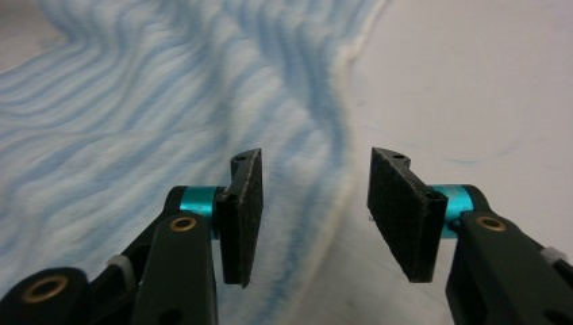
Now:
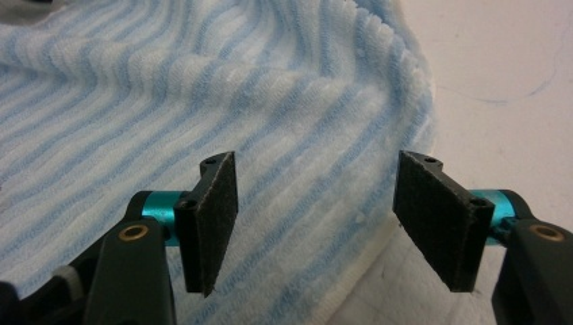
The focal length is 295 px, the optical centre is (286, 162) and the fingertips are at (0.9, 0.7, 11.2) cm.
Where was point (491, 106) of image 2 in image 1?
[461, 165]
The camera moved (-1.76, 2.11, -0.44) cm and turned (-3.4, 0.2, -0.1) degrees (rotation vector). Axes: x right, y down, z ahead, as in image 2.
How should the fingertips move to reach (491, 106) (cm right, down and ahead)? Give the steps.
Same point in image 1: (461, 165)
Lens distortion: small
With the camera's turn undone = (461, 165) rotated by (3.4, -0.2, 0.1) degrees = (460, 148)
Shift in y = 148 − 106 = 42 px
Pixels from centre = 148 − 162 = -14 px
Depth = (focal length × move down − pixels from centre × move ahead) ÷ shift = (295 × 2.11 − (-14) × (-0.44)) ÷ 42 = (622.45 − 6.16) ÷ 42 = 616.29 ÷ 42 = 14.7 cm
Right of the camera = (x − centre x) × depth ÷ focal length = (491 − 286) × 14.7 ÷ 295 = 10.2 cm
Down from the camera = (y − centre y) × depth ÷ focal length = (106 − 162) × 14.7 ÷ 295 = -2.8 cm
Offset = (right, down, depth) − fingertips = (10.2, -2.8, 14.7) − (0.9, 0.7, 11.2) = (9.3, -3.5, 3.5) cm
Between the fingers? no
